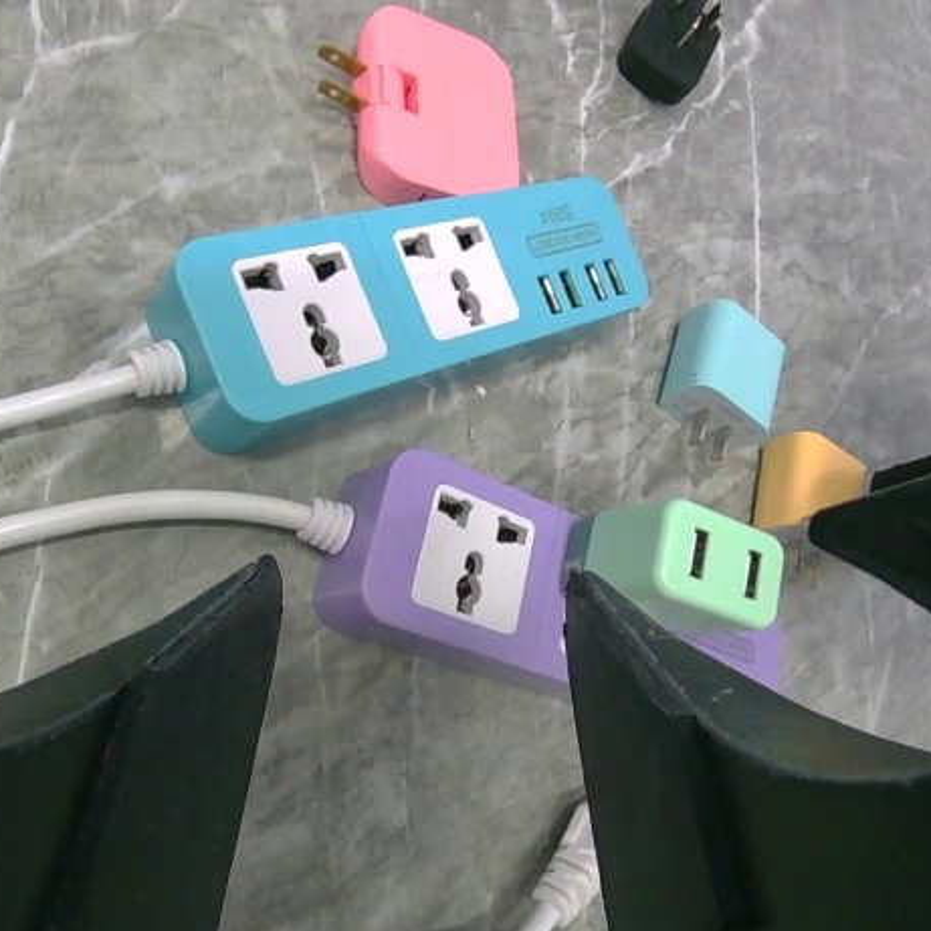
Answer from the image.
**Question:** Picture the gripper moving 20 cm forward the way it points: would its fingertips end up past the black plug at (671, 41)?
A) Yes B) No
**Answer:** B

**Question:** Moving the purple power strip at (366, 586) horizontally to reach the black plug at (671, 41): right or left?
A) left B) right
**Answer:** B

**Question:** Suppose the purple power strip at (366, 586) doesn't move. Would the black plug at (671, 41) have to travel farther from the camera or closer to the camera to reach it?
A) closer B) farther
**Answer:** A

**Question:** Taking the black plug at (671, 41) as the starting point, is the purple power strip at (366, 586) up or down in the frame?
A) down B) up
**Answer:** A

